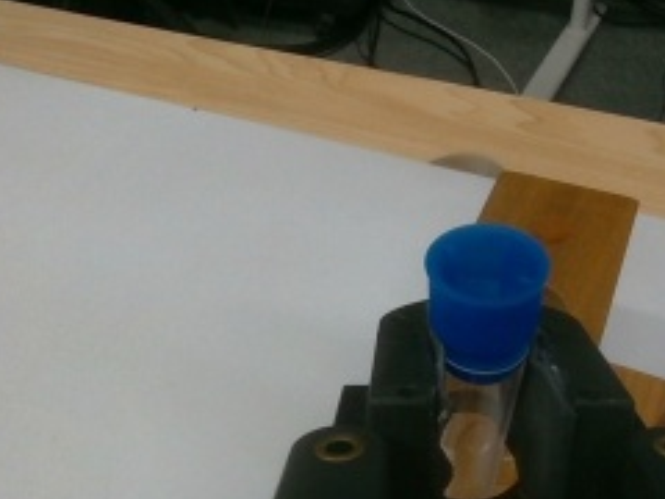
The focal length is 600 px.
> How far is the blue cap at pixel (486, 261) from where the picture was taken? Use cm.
6.8 centimeters.
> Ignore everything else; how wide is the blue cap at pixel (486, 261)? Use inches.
0.5 inches.
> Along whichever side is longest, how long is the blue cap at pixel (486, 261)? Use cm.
1.9 centimeters.
